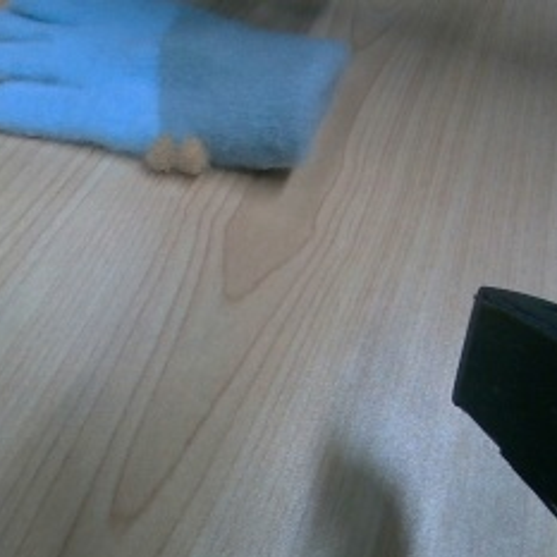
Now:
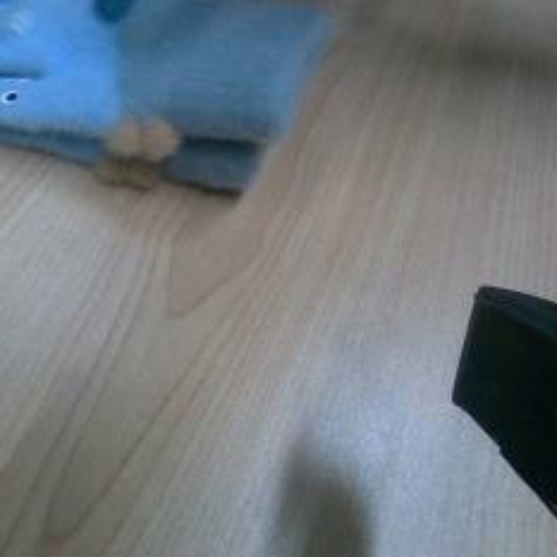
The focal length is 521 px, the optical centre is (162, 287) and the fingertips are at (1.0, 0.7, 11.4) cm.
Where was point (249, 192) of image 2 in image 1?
[300, 176]
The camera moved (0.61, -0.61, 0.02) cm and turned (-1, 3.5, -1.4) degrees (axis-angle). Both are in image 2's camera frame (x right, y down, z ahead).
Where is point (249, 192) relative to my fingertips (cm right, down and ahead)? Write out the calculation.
In image 1: (300, 176)
Lens distortion: small
Corrected for the turn = (300, 176) rotated by (1, -3.5, 1.4) degrees = (270, 171)
Shift in x = 270 - 249 = 21 px
Pixels from centre = 270 - 162 = 108 px
Depth = (focal length * move right - pixels from centre * move ahead) / shift = (521 * 0.61 - 108 * 0.02) / 21 = (317.81 - 2.16) / 21 = 315.65 / 21 = 15.0 cm
Right of the camera = (x - centre x) * depth / focal length = (249 - 162) * 15.0 / 521 = 2.5 cm
Down from the camera = (y - centre y) * depth / focal length = (192 - 287) * 15.0 / 521 = -2.7 cm
Offset = (right, down, depth) - fingertips = (2.5, -2.7, 15.0) - (1.0, 0.7, 11.4) = (1.5, -3.4, 3.6) cm
If I closed now, would that point be between the fingertips? no
